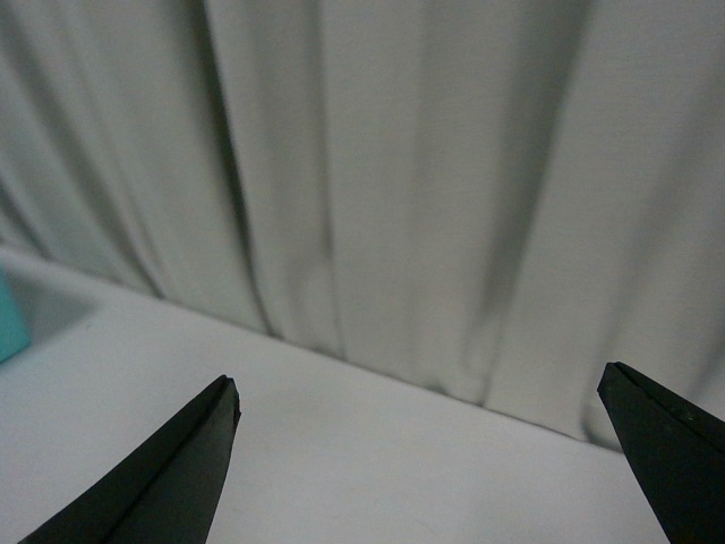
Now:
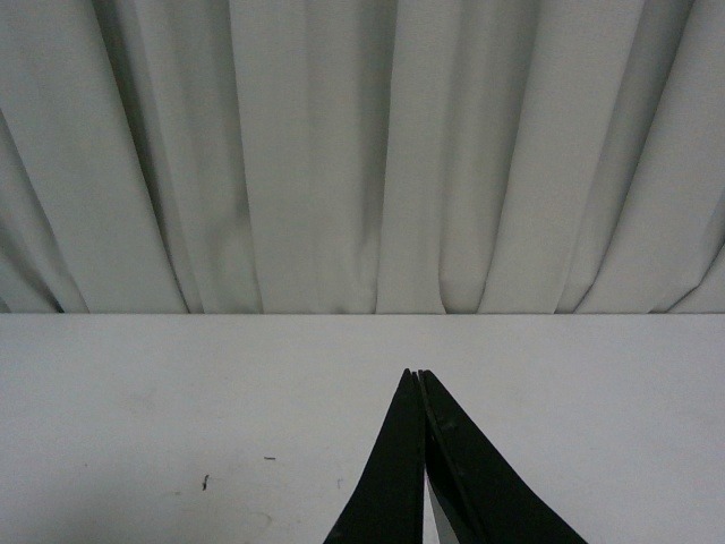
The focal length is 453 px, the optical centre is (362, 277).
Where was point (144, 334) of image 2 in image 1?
[216, 350]
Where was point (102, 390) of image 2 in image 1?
[148, 410]
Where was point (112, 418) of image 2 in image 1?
hidden
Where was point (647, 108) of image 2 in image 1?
out of view
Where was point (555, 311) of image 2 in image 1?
out of view
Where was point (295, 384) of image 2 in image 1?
[340, 485]
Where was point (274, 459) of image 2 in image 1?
out of view
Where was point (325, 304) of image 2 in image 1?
[419, 376]
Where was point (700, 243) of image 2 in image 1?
out of view
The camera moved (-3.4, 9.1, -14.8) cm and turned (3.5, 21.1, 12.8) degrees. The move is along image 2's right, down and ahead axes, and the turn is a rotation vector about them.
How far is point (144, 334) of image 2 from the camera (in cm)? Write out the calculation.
Same point in image 1: (216, 350)
Lens distortion: small
With the camera's turn undone = (216, 350) rotated by (-3.5, -21.1, -12.8) degrees = (23, 457)
Parallax in y = 457 - 334 = 123 px
Pixels from centre = 457 - 277 = 180 px
Depth = (focal length * move down - pixels from centre * move ahead) / parallax = (453 * 9.1 - 180 * (-14.8)) / 123 = (4122.3 - (-2664)) / 123 = 6786.3 / 123 = 55.2 cm
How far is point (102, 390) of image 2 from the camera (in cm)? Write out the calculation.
Same point in image 1: (148, 410)
Lens distortion: small
With the camera's turn undone = (148, 410) rotated by (-3.5, -21.1, -12.8) degrees = (-66, 567)
Parallax in y = 567 - 390 = 177 px
Pixels from centre = 567 - 277 = 290 px
Depth = (focal length * move down - pixels from centre * move ahead) / parallax = (453 * 9.1 - 290 * (-14.8)) / 177 = (4122.3 - (-4292)) / 177 = 8414.3 / 177 = 47.5 cm
